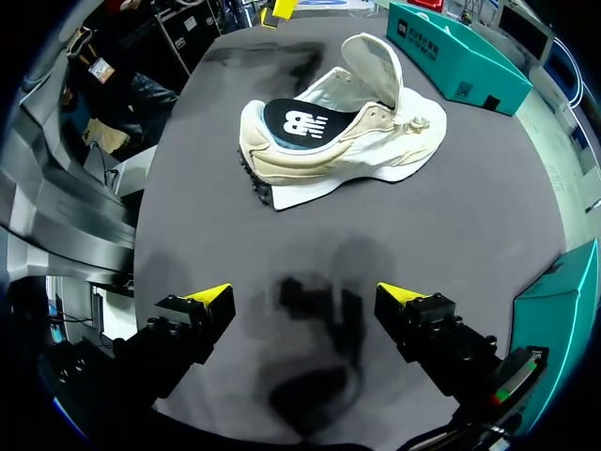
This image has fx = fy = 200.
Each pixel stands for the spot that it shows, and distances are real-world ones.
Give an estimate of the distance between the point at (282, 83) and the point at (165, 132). 272mm.
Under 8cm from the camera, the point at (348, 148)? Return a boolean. False
